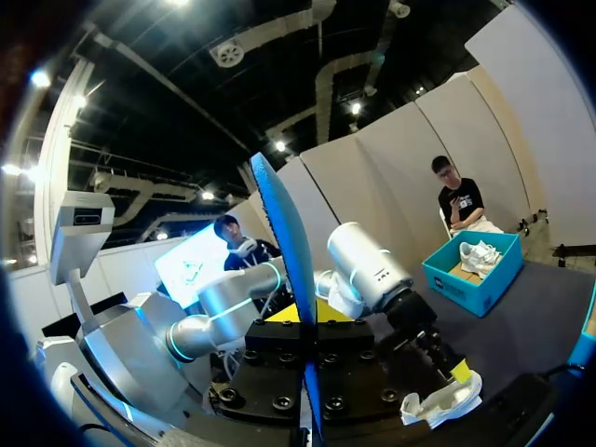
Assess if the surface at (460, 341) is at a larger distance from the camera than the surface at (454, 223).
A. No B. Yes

A.

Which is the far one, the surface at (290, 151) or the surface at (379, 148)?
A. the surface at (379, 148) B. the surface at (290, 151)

B.

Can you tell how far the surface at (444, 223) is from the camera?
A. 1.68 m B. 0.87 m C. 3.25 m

A.

